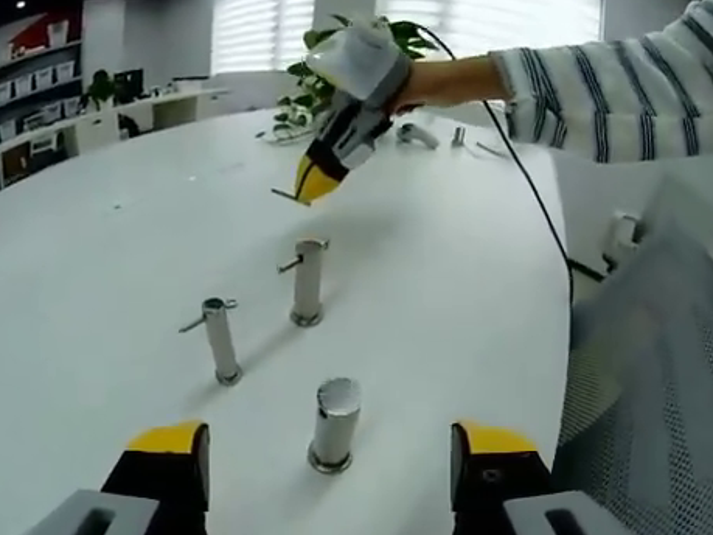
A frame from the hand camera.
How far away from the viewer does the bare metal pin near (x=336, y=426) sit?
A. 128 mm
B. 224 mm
A. 128 mm
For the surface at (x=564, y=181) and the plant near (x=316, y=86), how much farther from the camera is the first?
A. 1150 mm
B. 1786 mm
A. 1150 mm
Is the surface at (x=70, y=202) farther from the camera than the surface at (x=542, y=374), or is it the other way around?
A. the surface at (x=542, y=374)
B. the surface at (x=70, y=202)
B. the surface at (x=70, y=202)
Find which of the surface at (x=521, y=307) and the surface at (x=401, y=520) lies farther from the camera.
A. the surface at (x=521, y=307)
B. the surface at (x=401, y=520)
A. the surface at (x=521, y=307)
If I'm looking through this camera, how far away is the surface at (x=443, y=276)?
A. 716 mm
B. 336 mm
B. 336 mm
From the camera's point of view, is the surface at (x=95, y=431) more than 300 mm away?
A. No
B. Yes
A. No
